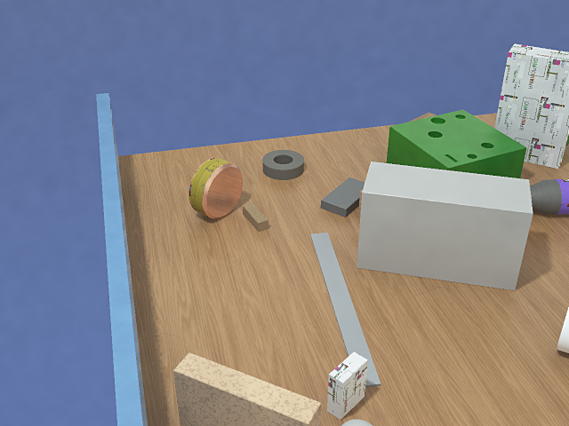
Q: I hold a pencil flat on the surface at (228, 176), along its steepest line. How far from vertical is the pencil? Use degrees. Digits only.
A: 0
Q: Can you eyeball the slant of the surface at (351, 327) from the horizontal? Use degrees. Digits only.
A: 0
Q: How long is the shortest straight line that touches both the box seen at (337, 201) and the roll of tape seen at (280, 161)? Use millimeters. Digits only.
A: 80
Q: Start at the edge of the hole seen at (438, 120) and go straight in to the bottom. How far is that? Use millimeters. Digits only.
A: 7
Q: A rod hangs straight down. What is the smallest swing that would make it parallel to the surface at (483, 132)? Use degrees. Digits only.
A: 90
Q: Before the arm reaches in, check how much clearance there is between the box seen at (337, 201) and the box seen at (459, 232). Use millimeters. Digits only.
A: 49
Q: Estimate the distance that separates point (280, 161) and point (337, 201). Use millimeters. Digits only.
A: 163
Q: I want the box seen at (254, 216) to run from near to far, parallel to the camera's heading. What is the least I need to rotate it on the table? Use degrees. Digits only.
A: 28
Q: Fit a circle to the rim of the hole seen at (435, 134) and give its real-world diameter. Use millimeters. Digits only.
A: 23
